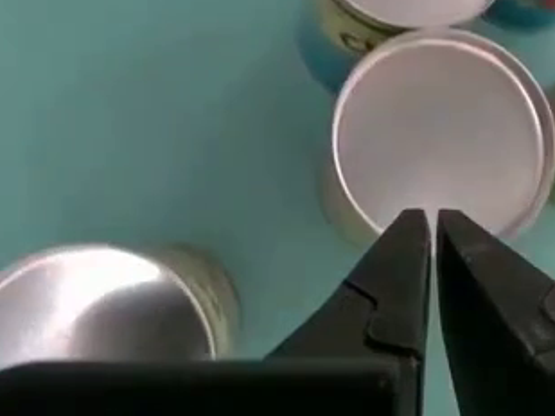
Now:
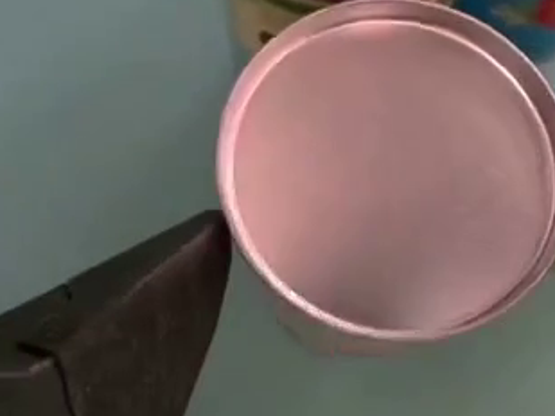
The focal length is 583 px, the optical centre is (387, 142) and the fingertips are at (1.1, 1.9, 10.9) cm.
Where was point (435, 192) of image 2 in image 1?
[467, 169]
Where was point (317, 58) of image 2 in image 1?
[393, 68]
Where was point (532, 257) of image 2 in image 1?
[528, 212]
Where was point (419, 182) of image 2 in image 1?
[456, 161]
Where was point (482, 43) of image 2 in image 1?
[504, 65]
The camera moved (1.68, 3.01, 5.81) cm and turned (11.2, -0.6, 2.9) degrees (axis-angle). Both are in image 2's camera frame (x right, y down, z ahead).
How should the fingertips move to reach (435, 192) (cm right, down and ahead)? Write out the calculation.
In image 1: (467, 169)
Lens distortion: small
Corrected for the turn = (467, 169) rotated by (-11.2, 0.6, -2.9) degrees = (480, 281)
Parallax in y = 281 − 192 = 89 px
Pixels from centre = 281 − 142 = 139 px
Depth = (focal length × move down − pixels from centre × move ahead) ÷ parallax = (583 × 3.01 − 139 × 5.81) ÷ 89 = (1754.83 − 807.59) ÷ 89 = 947.24 ÷ 89 = 10.6 cm
Right of the camera = (x − centre x) × depth ÷ focal length = (435 − 387) × 10.6 ÷ 583 = 0.9 cm
Down from the camera = (y − centre y) × depth ÷ focal length = (192 − 142) × 10.6 ÷ 583 = 0.9 cm
Offset = (right, down, depth) − fingertips = (0.9, 0.9, 10.6) − (1.1, 1.9, 10.9) = (-0.2, -1.0, -0.3) cm
Is that point where the fingertips would close? yes
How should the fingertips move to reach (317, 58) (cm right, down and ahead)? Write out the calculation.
In image 1: (393, 68)
Lens distortion: small
Corrected for the turn = (393, 68) rotated by (-11.2, 0.6, -2.9) degrees = (398, 182)
Parallax in y = 182 − 58 = 124 px
Pixels from centre = 182 − 142 = 40 px
Depth = (focal length × move down − pixels from centre × move ahead) ÷ parallax = (583 × 3.01 − 40 × 5.81) ÷ 124 = (1754.83 − 232.4) ÷ 124 = 1522.43 ÷ 124 = 12.3 cm
Right of the camera = (x − centre x) × depth ÷ focal length = (317 − 387) × 12.3 ÷ 583 = -1.5 cm
Down from the camera = (y − centre y) × depth ÷ focal length = (58 − 142) × 12.3 ÷ 583 = -1.8 cm
Offset = (right, down, depth) − fingertips = (-1.5, -1.8, 12.3) − (1.1, 1.9, 10.9) = (-2.6, -3.7, 1.4) cm
Is that point where the fingertips would close? no
